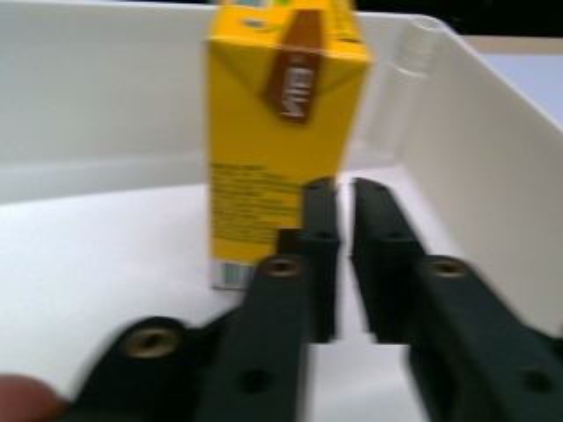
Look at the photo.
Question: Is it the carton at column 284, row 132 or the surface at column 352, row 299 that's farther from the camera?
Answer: The surface at column 352, row 299, by depth.

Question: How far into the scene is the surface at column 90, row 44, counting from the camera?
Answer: Estimated at 0.175 meters.

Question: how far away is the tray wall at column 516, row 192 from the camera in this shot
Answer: 0.153 meters from the camera.

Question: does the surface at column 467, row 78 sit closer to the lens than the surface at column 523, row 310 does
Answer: Nope.

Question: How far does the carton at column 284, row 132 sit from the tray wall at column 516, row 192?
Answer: Approximately 0.108 meters.

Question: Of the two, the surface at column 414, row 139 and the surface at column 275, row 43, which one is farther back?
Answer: I'd go with the surface at column 414, row 139.

